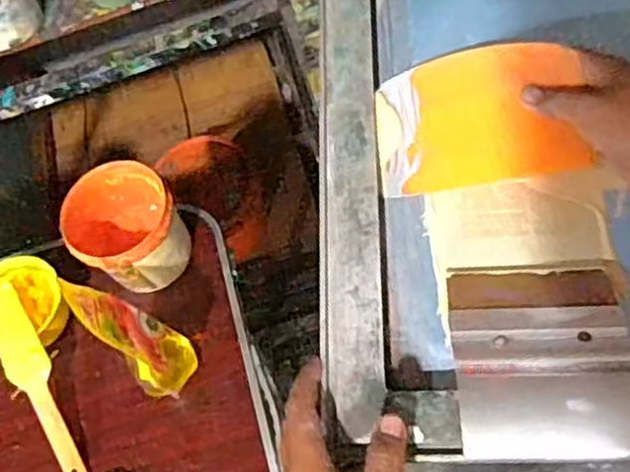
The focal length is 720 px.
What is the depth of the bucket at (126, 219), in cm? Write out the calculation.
Opposite edges: (132, 160), (132, 292)
Actual size ≈ 15.9 cm
Size in pixels = 292 - 160 = 132 px
Distance = focal length * actual size / size in pixels = 720 * 15.9 / 132 = 86.7 cm
